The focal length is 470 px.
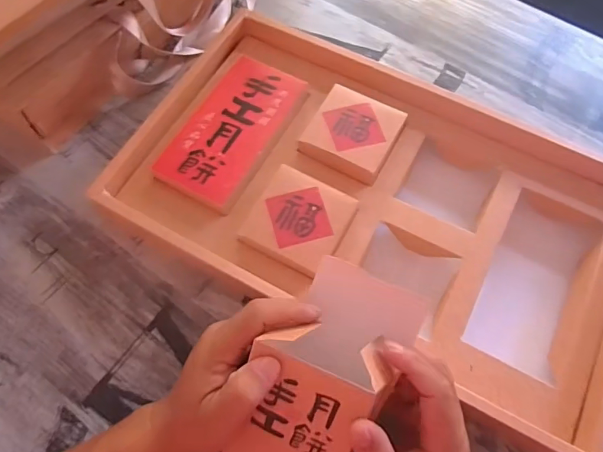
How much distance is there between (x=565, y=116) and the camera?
55.5cm

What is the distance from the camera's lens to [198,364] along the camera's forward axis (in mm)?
325

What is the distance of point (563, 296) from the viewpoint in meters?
0.463

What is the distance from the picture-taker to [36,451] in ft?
1.323

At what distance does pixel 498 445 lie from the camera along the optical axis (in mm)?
405

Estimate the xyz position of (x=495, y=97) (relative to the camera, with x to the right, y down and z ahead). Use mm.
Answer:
(234, -155, 568)

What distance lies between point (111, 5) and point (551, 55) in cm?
53.1

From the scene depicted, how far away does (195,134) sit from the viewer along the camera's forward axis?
475mm

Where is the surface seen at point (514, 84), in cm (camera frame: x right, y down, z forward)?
(26.1, -17.4, 57.8)

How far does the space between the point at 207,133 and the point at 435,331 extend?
0.951 feet

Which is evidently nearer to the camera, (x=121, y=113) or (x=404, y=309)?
(x=404, y=309)

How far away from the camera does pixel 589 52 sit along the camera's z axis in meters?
0.600

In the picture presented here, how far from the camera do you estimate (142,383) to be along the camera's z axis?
1.400ft

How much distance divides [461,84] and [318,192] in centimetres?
25.8

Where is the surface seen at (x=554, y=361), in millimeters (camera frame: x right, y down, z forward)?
(224, 120, 419)

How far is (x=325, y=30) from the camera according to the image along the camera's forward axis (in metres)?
0.606

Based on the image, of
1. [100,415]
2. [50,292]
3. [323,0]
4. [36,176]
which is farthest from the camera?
[323,0]

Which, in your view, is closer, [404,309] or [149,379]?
[404,309]

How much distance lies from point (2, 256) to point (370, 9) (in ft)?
1.739

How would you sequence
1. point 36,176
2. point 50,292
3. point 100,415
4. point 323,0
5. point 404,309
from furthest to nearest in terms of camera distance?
point 323,0
point 36,176
point 50,292
point 100,415
point 404,309

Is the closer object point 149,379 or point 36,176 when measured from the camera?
point 149,379

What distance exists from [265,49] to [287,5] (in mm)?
125

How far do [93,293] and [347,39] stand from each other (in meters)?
0.423
